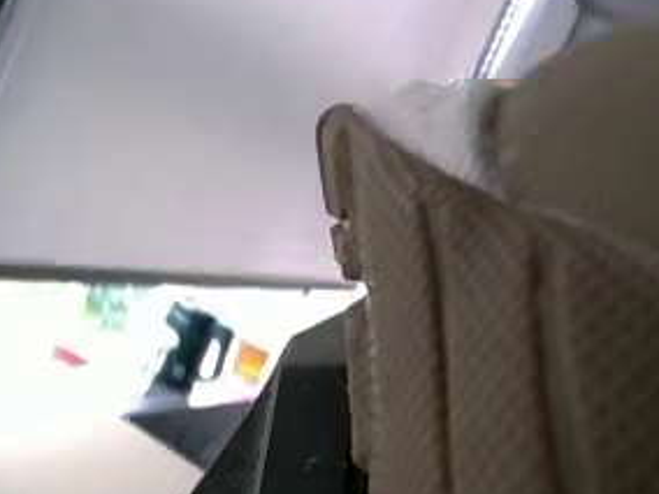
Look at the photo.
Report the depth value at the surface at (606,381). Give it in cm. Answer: Roughly 4.9 cm from the viewpoint.
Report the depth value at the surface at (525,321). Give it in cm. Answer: Roughly 5.2 cm from the viewpoint.
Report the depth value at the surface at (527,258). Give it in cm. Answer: Roughly 5.3 cm from the viewpoint.
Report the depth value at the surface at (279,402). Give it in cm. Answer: Roughly 7.2 cm from the viewpoint.
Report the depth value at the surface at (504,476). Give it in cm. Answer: Roughly 5.2 cm from the viewpoint.
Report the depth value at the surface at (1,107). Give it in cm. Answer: Roughly 99.8 cm from the viewpoint.
